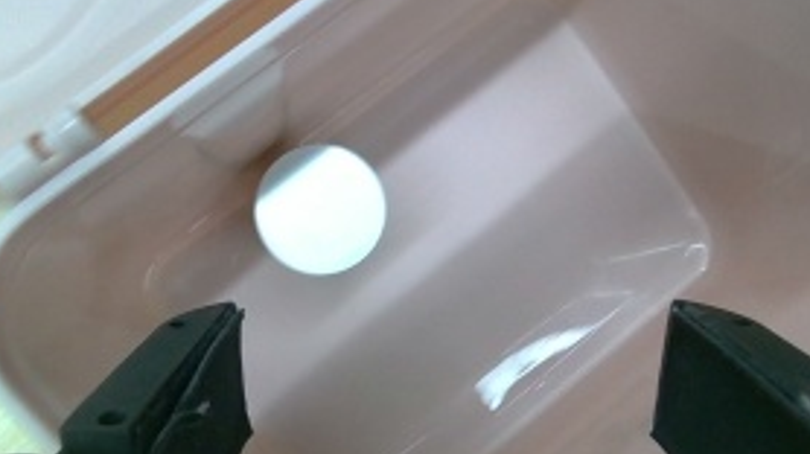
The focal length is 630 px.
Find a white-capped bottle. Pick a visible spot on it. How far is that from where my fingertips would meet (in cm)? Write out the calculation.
Where the fingertips would meet: pixel (444, 345), depth ~ 11.4 cm
White-capped bottle: pixel (319, 208), depth ~ 19.5 cm
Ahead = object depth - fingertip depth = 19.5 - 11.4 = 8.1 cm
Right of the fingertips ~ -3.2 cm
Down from the fingertips ~ -3.7 cm
Straight-line distance = sqrt(ahead**2 + right**2 + down**2) = sqrt(8.1**2 + (-3.2)**2 + (-3.7)**2) = 9.5 cm
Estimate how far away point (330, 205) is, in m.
0.195
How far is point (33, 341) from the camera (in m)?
0.132
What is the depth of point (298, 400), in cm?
25.3
